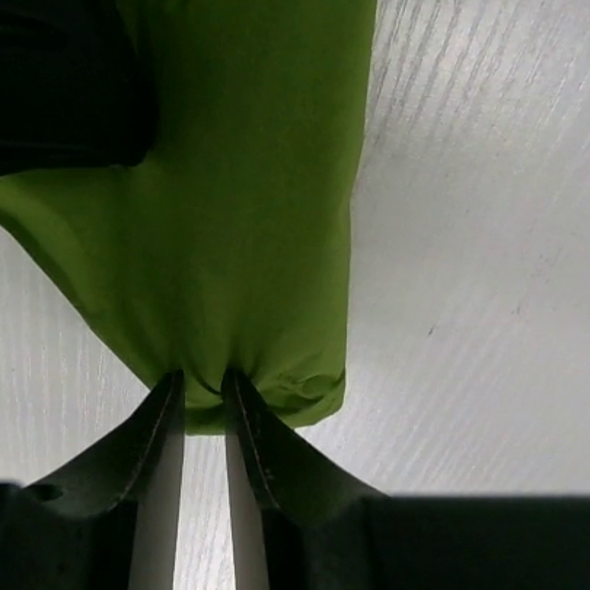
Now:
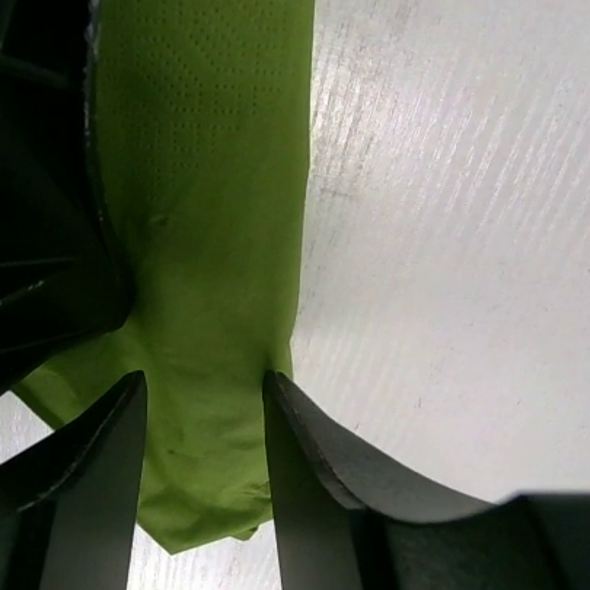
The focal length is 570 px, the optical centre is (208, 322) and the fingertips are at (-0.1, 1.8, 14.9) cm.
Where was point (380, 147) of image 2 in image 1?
out of view
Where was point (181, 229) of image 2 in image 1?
[206, 17]
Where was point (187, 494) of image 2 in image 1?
[207, 372]
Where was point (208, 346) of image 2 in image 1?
[236, 199]
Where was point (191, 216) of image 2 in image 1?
out of view
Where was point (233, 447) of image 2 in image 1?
[267, 328]
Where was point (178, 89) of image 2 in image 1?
out of view
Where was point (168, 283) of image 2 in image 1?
[191, 101]
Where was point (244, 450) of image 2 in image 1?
[278, 332]
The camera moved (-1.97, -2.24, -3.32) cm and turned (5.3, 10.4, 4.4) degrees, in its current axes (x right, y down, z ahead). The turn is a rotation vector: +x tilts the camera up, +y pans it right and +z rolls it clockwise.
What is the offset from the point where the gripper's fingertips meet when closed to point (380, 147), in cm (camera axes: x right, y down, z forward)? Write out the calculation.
In image 1: out of view, so can't triangulate
Estimated depth ≈ 14.7 cm
Right of the camera = (x - centre x) · depth / focal length = (380 - 208) · 14.7 / 570 = 4.4 cm
Down from the camera = (y - centre y) · depth / focal length = (147 - 322) · 14.7 / 570 = -4.5 cm
From the fingertips = (right, down, depth) - fingertips = (4.4, -4.5, 14.7) - (-0.1, 1.8, 14.9) = (4.5, -6.3, -0.2) cm
Between the fingers? no
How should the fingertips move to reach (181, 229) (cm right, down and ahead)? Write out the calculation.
In image 1: (206, 17)
Lens distortion: small
Without the rotation = (206, 17) rotated by (-5.3, -10.4, -4.4) degrees = (83, 81)
Shift in y = 81 - 229 = -148 px
Pixels from centre = 81 - 322 = -241 px
Depth = (focal length · move down - pixels from centre · move ahead) / shift = (570 · (-2.24) - (-241) · (-3.32)) / (-148) = (-1276.8 - 800.12) / (-148) = -2076.92 / (-148) = 14.0 cm
Right of the camera = (x - centre x) · depth / focal length = (181 - 208) · 14.0 / 570 = -0.7 cm
Down from the camera = (y - centre y) · depth / focal length = (229 - 322) · 14.0 / 570 = -2.3 cm
From the fingertips = (right, down, depth) - fingertips = (-0.7, -2.3, 14.0) - (-0.1, 1.8, 14.9) = (-0.6, -4.1, -0.9) cm
Between the fingers? no
